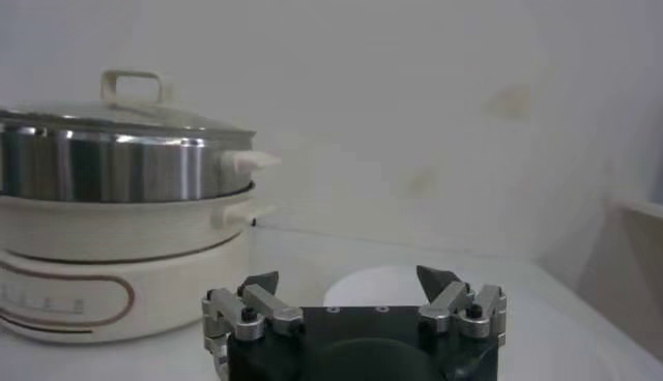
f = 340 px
The spot at (x=73, y=292) sits 31.7 centimeters from the camera.
The spot at (x=21, y=36) and the spot at (x=524, y=47) differ in depth, and the closer of them is the spot at (x=524, y=47).
Of the spot at (x=141, y=329) and the spot at (x=289, y=289), the one nearer the lens is the spot at (x=141, y=329).
